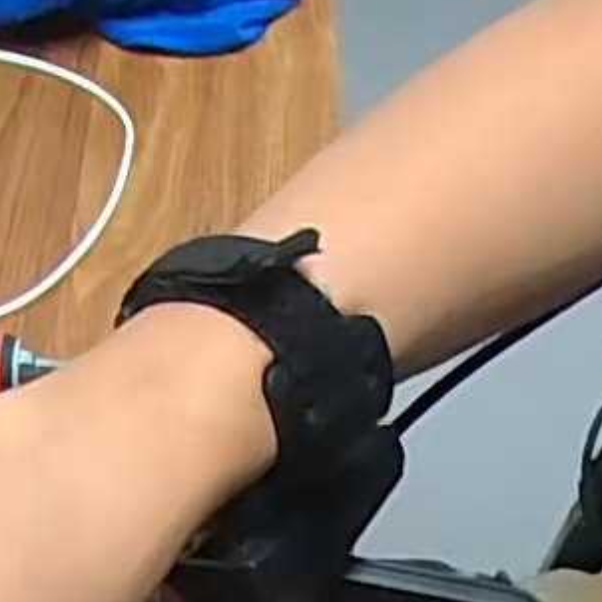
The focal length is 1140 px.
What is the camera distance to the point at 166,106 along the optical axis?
571 mm

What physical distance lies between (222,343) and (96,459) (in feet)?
0.130

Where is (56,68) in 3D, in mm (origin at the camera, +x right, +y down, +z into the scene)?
(-126, -120, 582)

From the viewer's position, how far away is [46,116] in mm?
571

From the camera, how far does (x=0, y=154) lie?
545mm

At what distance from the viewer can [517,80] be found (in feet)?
0.957

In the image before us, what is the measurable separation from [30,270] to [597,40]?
0.926 feet

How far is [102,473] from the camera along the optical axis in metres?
0.229

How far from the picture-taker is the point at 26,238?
0.510 m

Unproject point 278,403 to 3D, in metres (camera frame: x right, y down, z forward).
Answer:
(-0.005, 0.023, 0.255)

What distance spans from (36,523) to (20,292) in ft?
0.903

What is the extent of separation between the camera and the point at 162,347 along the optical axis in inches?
9.96

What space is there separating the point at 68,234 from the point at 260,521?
0.273m

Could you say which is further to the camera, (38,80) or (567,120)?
(38,80)

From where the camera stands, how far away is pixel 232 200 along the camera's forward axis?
1.748ft

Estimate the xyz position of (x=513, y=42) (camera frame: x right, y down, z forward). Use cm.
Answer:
(5.6, -6.8, 30.4)

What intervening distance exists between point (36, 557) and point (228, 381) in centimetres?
5.5

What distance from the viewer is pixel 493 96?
11.40 inches

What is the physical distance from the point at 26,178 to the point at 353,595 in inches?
11.04
